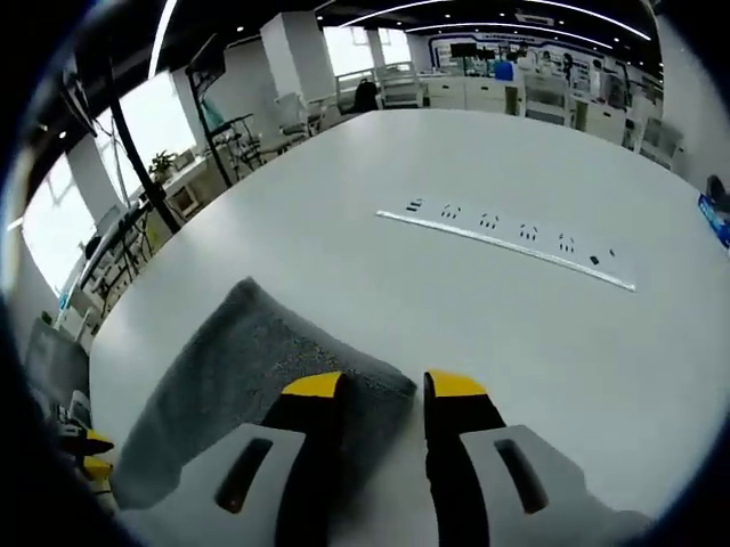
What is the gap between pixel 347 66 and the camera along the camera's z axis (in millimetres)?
3721

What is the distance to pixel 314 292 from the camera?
0.203 meters

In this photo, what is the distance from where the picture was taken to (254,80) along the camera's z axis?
2997 mm

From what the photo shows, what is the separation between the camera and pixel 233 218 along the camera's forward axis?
14.23 inches

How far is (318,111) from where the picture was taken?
2742 mm

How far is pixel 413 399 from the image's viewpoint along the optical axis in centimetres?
12.6

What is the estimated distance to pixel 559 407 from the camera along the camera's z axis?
0.314 ft

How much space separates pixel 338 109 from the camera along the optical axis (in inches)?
90.27

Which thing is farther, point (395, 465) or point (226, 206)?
point (226, 206)

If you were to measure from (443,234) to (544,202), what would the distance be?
142mm

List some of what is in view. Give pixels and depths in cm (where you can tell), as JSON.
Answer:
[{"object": "table", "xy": [513, 353], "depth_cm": 13.0}, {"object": "white power strip", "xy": [508, 242], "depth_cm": 19.8}, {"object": "towel", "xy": [245, 365]}]

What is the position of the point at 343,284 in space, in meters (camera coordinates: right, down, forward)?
(-0.029, 0.015, 0.202)

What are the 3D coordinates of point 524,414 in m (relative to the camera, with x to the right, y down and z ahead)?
(0.085, 0.086, 0.102)

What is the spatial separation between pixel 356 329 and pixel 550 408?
0.471ft

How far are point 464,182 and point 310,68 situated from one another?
4.401 metres

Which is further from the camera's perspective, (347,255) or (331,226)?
(331,226)

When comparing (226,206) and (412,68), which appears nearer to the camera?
(226,206)

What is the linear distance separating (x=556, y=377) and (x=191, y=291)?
1.258 ft
